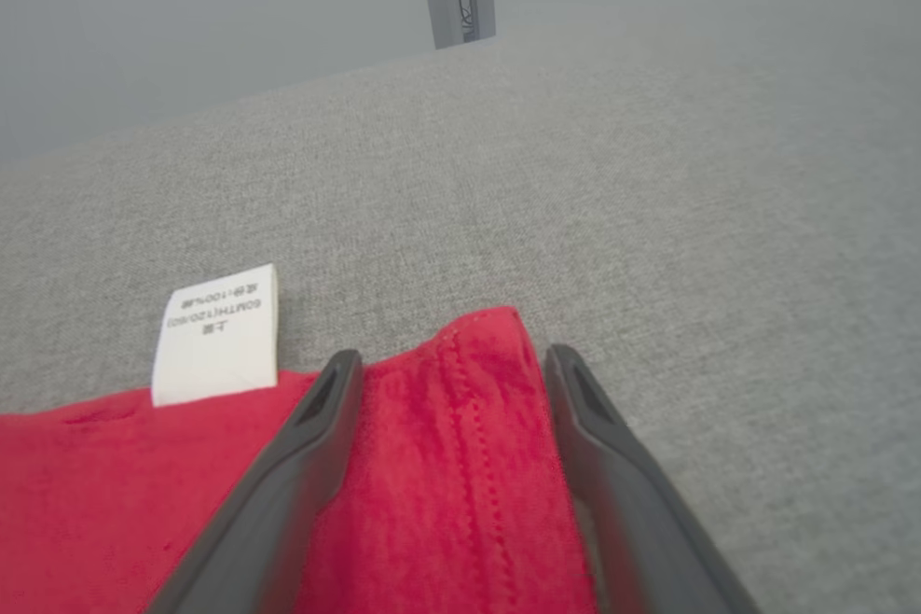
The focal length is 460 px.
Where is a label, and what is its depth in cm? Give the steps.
Position in the image: (217, 340)
Endpoints: (157, 345), (276, 324)
Span in pixels = √((276 - 157)² + (345 - 324)²) = 121 px
Physical span ≈ 2.7 cm
Depth = focal length · physical span / span in pixels = 460 · 2.7 / 121 = 10.3 cm
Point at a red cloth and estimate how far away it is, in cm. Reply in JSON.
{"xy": [31, 514], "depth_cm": 8.7}
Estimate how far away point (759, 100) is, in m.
0.159
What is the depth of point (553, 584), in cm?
7.1
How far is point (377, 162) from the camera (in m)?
0.160
